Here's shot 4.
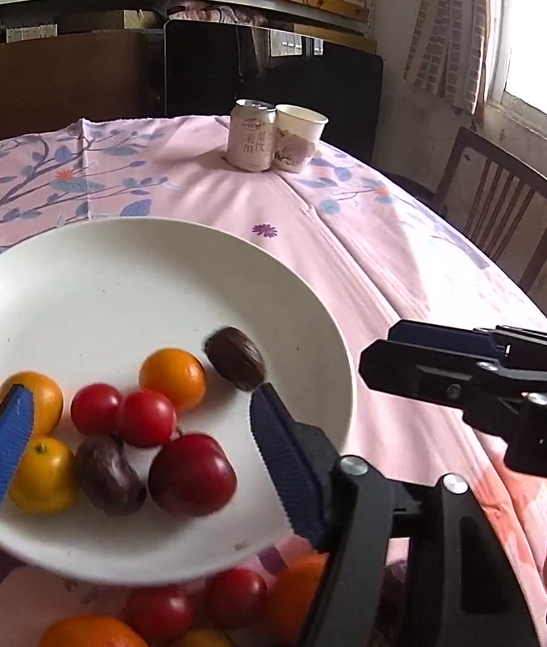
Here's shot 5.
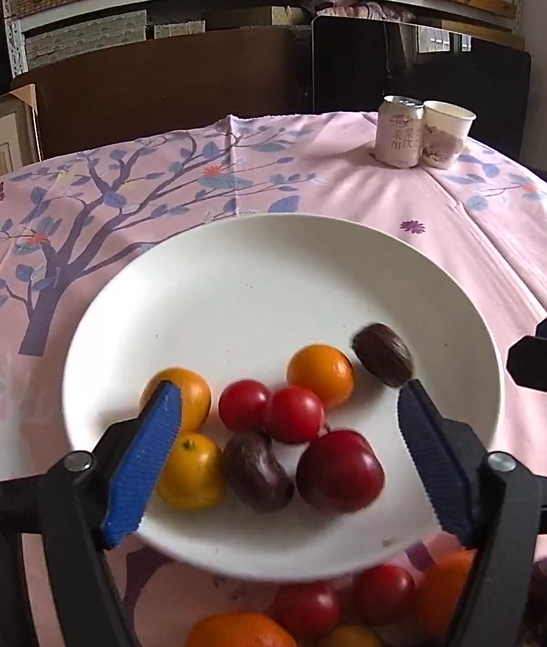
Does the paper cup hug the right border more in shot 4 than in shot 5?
No
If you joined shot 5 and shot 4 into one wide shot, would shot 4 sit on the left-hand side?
No
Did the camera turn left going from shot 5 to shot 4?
No
